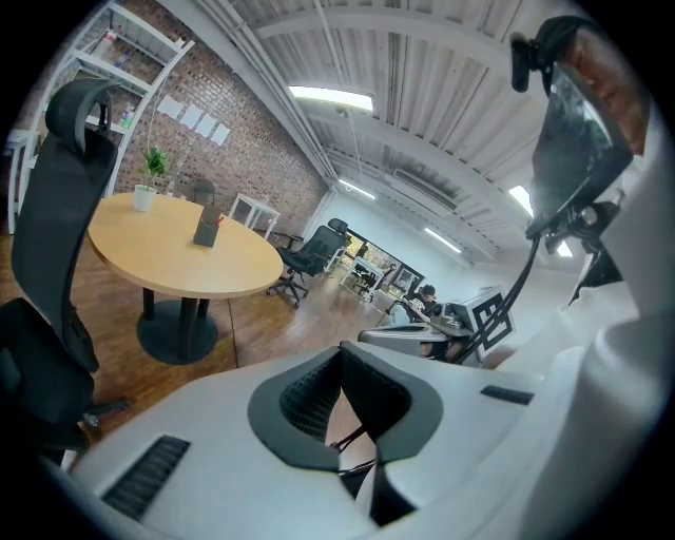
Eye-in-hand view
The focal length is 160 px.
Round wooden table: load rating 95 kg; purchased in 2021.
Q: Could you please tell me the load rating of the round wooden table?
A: 95 kg
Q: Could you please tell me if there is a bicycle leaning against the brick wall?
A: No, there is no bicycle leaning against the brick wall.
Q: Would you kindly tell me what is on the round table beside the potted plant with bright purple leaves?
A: The potted plant's leaves are actually green, and a dark holder stands on the table with it.
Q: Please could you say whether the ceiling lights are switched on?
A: Yes, they are on.
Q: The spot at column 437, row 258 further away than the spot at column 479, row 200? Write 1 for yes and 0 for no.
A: 1
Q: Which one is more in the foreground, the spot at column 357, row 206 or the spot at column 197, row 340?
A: It looks like the spot at column 197, row 340 is nearer.
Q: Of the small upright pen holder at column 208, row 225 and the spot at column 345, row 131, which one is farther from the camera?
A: The spot at column 345, row 131, by depth.
